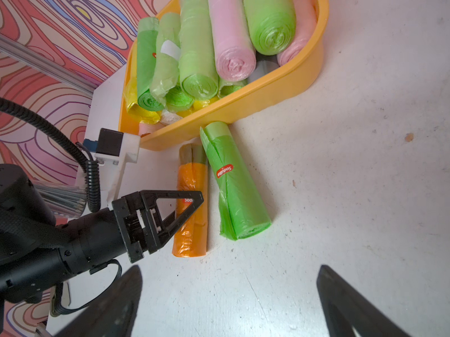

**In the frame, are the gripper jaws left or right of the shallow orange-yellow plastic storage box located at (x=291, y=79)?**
left

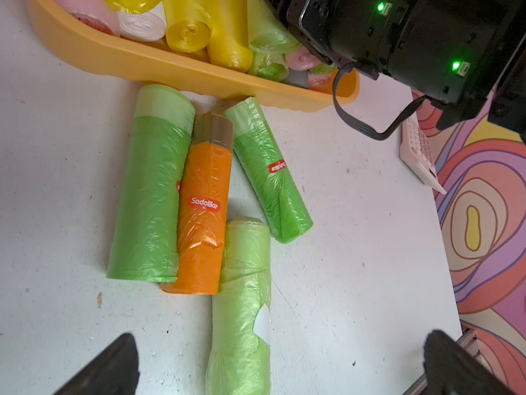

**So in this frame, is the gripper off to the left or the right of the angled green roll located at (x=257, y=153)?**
right

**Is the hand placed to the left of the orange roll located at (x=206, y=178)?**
No.

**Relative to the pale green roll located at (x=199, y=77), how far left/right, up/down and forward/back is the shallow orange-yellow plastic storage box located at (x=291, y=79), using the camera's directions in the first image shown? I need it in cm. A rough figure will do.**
right: 10, down: 2, back: 4

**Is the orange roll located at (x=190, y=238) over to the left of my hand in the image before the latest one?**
Yes.

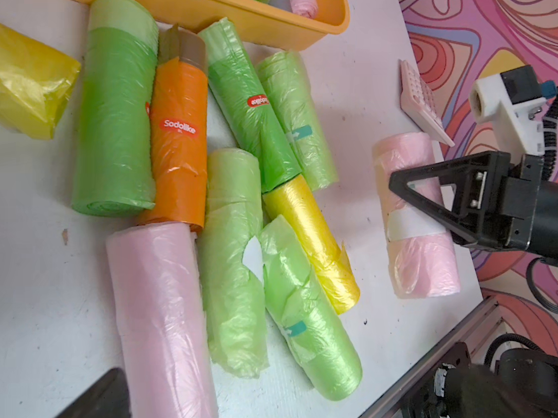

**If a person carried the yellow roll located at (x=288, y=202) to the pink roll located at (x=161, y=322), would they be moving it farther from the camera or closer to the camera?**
closer

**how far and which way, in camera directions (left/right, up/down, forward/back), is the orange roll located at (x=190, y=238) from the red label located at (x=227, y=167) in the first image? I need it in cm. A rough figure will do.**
left: 5, down: 9, forward: 2

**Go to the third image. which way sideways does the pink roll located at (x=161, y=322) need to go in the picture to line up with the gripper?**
right

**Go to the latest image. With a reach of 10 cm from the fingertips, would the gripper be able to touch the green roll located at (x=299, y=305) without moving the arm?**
No.

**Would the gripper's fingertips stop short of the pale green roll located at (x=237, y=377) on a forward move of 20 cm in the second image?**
No.

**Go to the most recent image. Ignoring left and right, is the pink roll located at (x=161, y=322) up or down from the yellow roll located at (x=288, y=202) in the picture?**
down

